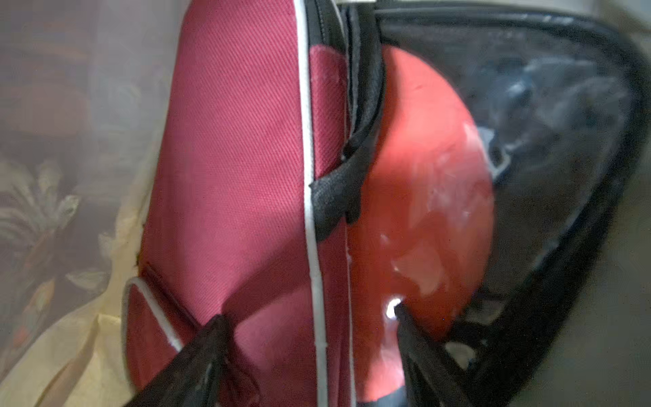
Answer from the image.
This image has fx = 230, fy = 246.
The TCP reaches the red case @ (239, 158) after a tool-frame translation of 31 millimeters to the left, 62 millimeters up and 23 millimeters forward.
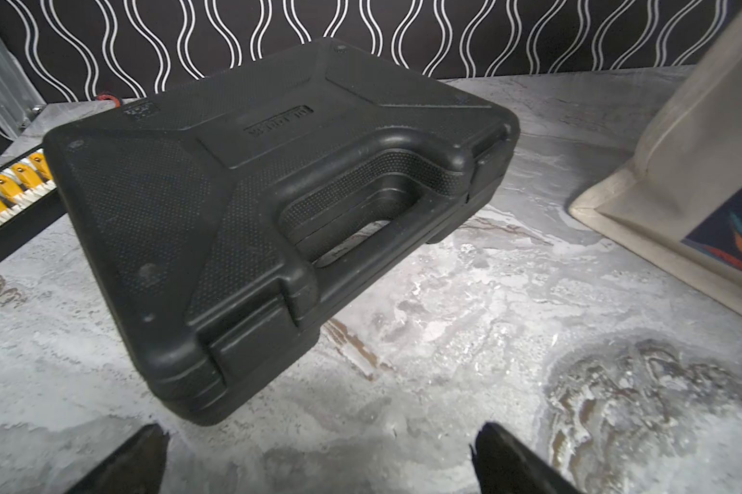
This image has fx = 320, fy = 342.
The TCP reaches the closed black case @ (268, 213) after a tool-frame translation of 25 millimeters to the left, 43 millimeters up and 74 millimeters forward.
